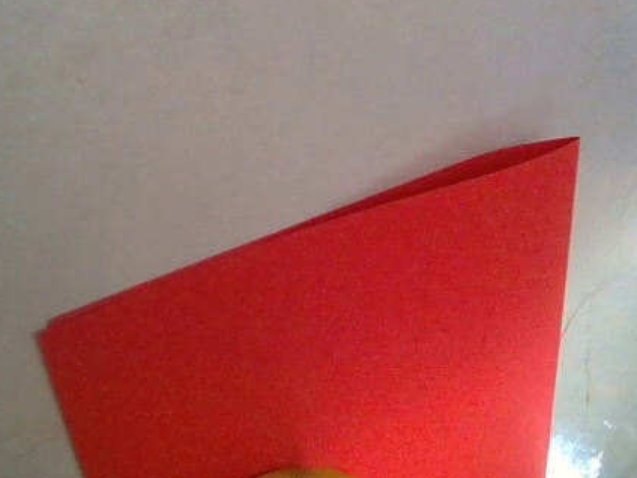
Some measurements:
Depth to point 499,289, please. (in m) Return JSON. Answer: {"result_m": 0.115}
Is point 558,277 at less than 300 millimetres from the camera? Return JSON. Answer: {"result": true}
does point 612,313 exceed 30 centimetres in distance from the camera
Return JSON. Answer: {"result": false}
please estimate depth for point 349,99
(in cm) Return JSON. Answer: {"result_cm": 8.2}
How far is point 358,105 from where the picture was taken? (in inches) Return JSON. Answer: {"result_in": 3.3}
